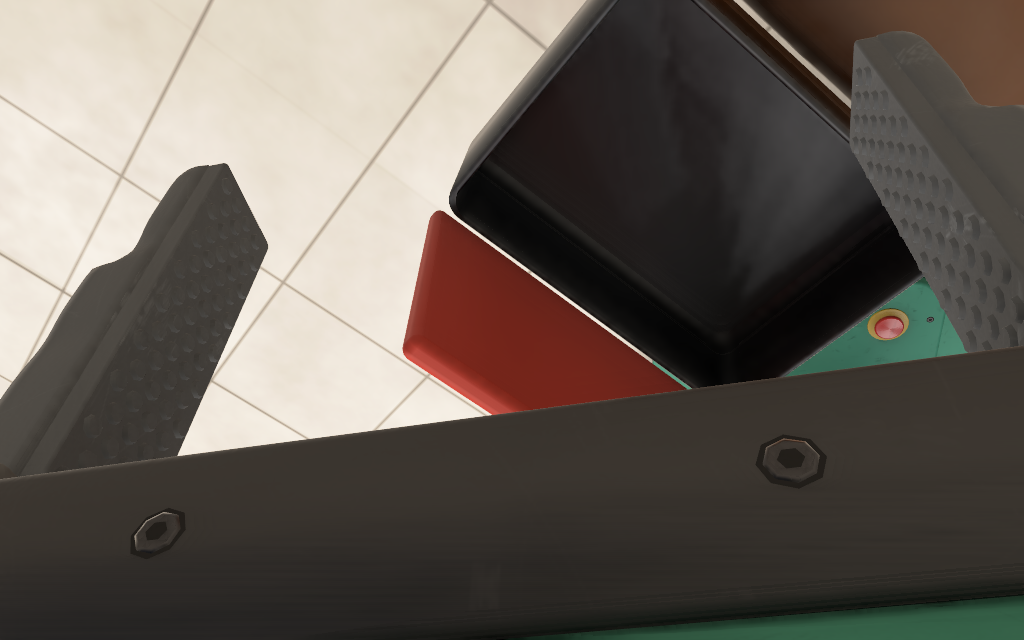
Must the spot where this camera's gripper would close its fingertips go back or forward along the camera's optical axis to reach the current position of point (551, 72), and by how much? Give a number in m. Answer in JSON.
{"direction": "forward", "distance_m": 0.136}

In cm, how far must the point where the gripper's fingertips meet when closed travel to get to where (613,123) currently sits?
20.4

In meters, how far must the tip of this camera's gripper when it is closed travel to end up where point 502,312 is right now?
0.127

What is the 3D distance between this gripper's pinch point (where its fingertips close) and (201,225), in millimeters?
59

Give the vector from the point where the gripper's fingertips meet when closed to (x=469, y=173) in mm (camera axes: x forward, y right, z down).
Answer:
(163, -20, -25)

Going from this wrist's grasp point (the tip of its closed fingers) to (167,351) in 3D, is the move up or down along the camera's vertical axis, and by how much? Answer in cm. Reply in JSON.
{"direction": "down", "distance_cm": 3.5}

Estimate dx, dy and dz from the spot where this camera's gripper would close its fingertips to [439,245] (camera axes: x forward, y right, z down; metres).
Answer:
(0.134, -0.029, 0.005)

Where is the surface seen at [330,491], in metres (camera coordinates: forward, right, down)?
(0.067, -0.015, 0.014)

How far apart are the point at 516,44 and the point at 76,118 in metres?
0.699

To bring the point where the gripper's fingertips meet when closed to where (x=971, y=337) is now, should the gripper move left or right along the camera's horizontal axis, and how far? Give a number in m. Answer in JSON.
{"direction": "right", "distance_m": 0.053}

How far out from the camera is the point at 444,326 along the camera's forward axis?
0.756ft

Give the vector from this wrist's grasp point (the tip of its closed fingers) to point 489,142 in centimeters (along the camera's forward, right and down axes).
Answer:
(15.7, -1.2, -3.6)

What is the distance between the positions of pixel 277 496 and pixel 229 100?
4.145ft

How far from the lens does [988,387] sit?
2.37 inches

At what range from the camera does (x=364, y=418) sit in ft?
5.138

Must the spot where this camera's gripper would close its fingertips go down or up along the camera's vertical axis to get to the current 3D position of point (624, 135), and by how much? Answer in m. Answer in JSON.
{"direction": "up", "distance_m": 0.047}

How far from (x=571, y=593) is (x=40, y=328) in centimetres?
173.0

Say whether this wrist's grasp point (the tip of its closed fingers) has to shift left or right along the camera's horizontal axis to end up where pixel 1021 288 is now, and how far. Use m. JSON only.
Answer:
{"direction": "right", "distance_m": 0.051}

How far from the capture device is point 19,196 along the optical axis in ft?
4.492

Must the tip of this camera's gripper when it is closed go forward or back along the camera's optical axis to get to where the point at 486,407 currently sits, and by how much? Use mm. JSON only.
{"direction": "forward", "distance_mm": 73}
